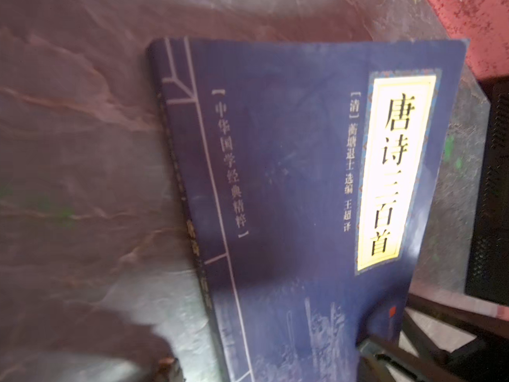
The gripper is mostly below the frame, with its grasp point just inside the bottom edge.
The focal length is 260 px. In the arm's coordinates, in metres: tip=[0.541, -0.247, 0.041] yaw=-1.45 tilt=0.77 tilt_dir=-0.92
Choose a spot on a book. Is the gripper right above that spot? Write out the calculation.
Book: pixel (305, 131)
Spot straight below the gripper: (242, 347)
Error right in the picture: about 0.025 m
Error up in the picture: about 0.085 m
Picture right, in the arm's axes = (cos(yaw), sin(yaw)) = (cos(-1.45), sin(-1.45)) = (0.121, -0.993)
Picture up, in the arm's axes = (-sin(yaw), cos(yaw)) = (0.993, 0.121)
Move = error right * picture right + error up * picture up = 0.025 * (0.121, -0.993) + 0.085 * (0.993, 0.121) = (0.087, -0.015) m
New position = tip + move = (0.541, -0.247) + (0.087, -0.015) = (0.628, -0.262) m
Distance to move = sqrt(0.087^2 + (-0.015)^2) = 0.088 m
Lined up (within 0.02 m)? 0.088 >= 0.02, so no
